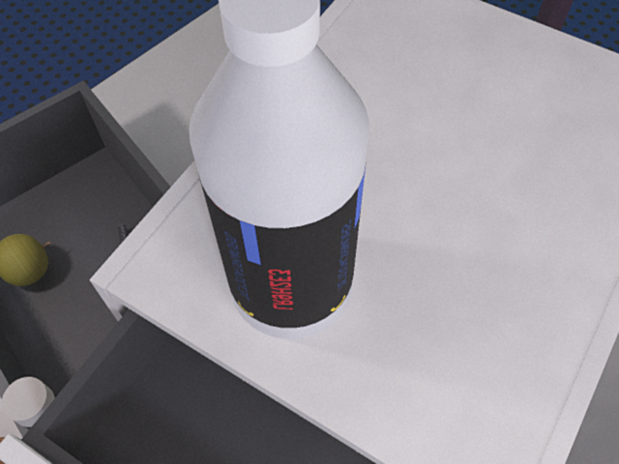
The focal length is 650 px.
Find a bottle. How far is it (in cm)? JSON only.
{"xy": [281, 167], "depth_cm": 22.0}
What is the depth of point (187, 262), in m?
0.365
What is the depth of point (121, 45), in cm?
206.7
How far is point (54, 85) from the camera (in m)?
1.985
